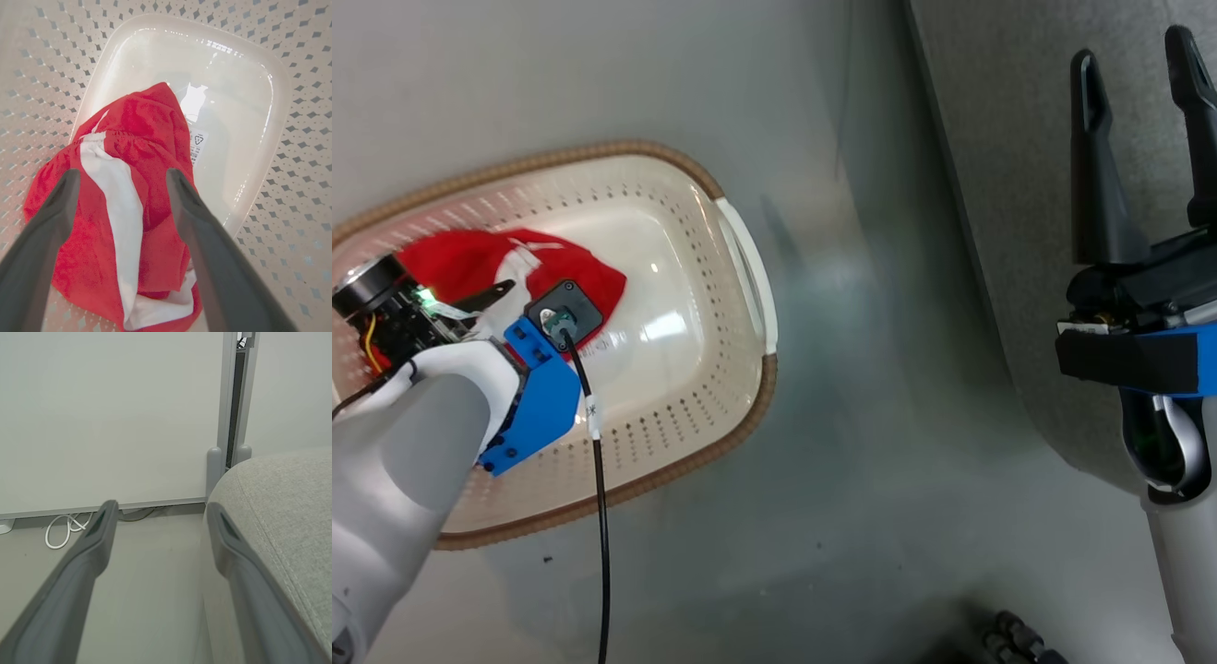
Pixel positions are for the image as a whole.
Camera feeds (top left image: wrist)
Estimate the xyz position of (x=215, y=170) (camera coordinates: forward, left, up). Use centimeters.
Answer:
(23.1, -4.8, -0.4)

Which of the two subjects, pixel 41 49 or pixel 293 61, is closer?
pixel 41 49

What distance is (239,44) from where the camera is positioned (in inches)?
8.07

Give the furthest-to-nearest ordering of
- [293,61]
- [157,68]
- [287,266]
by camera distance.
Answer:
[157,68] → [293,61] → [287,266]

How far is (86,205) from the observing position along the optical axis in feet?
0.478

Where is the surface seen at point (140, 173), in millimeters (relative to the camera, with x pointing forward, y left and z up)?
(151, 17, -5)

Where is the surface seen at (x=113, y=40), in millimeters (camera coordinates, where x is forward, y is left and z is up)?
(202, 48, 118)

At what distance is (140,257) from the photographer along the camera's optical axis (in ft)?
0.491

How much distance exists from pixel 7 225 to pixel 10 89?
109 millimetres

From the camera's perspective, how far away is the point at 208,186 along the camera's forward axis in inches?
9.13

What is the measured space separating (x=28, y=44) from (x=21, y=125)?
59mm

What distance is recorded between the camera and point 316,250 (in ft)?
0.492

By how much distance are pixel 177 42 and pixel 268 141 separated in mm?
123

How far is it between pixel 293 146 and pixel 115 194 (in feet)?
0.473

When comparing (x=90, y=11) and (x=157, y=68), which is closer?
(x=90, y=11)

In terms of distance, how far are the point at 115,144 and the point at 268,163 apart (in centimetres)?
13.8

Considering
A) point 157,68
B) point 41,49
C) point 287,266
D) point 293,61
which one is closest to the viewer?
point 41,49

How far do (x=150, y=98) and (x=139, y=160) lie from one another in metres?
0.056

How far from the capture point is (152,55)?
212mm

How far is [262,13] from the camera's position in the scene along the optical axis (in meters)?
0.171

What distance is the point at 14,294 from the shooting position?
5.3 cm

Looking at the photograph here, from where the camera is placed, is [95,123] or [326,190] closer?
[326,190]

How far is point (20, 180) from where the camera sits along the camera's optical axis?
0.574 ft
